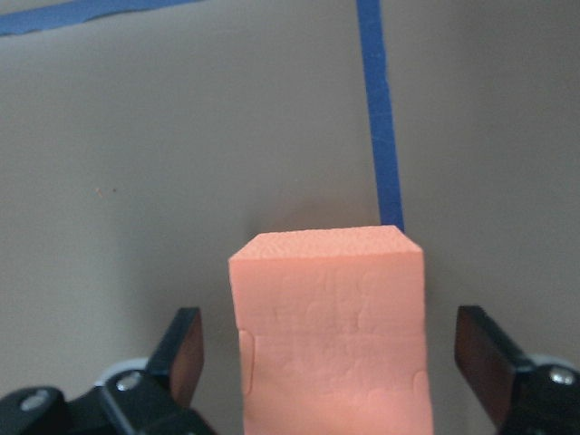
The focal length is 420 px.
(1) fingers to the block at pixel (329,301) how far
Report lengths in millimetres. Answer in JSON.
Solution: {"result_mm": 31}
